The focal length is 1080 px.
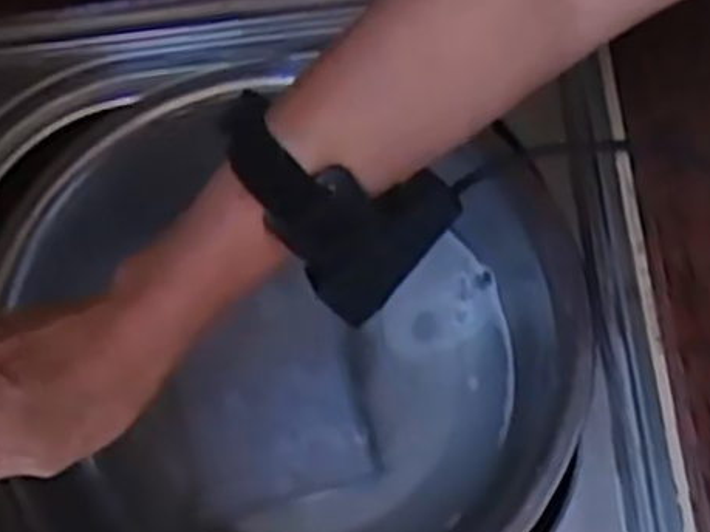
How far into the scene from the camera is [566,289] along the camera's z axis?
0.557m

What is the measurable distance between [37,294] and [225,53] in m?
0.174

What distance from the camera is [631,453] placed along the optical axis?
50.4 centimetres

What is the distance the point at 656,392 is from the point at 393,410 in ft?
0.595

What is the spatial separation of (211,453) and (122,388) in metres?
0.244

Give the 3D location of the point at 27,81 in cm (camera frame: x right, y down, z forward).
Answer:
(-18.8, -10.6, 64.0)

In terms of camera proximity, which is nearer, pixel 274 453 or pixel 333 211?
pixel 333 211

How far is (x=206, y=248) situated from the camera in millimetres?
409

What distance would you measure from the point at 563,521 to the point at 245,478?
214 mm

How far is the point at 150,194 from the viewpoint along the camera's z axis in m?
0.638

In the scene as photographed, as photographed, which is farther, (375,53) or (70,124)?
(70,124)

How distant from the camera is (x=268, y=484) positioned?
63.3cm

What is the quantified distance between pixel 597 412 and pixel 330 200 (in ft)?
0.657

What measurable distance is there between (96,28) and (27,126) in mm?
68

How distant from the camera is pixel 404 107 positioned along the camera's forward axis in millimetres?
385

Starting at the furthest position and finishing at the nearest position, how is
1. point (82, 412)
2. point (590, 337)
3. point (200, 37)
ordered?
point (200, 37), point (590, 337), point (82, 412)

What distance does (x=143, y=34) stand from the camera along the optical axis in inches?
24.66

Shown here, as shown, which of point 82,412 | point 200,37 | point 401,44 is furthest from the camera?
point 200,37

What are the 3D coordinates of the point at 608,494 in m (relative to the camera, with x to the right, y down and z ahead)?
(0.120, 0.108, 0.502)

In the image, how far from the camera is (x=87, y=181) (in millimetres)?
626

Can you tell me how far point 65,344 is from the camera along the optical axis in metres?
0.427

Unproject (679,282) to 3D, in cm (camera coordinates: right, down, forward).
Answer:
(15.7, 0.8, 51.5)

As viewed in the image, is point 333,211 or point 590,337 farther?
point 590,337
